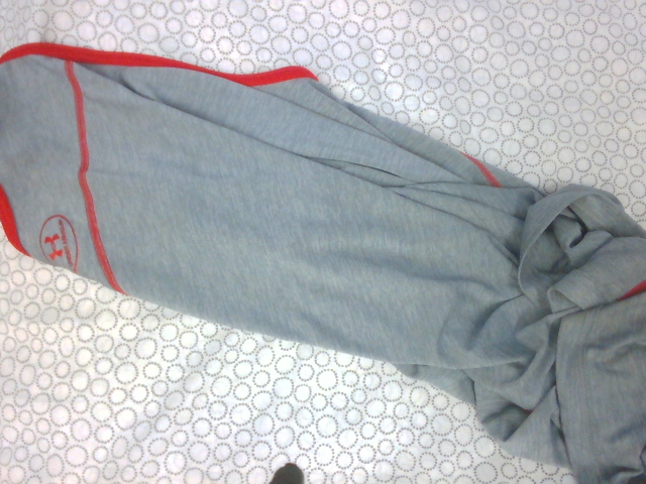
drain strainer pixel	Drain strainer not found.
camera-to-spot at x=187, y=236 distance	0.493m.
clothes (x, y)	x=304, y=243
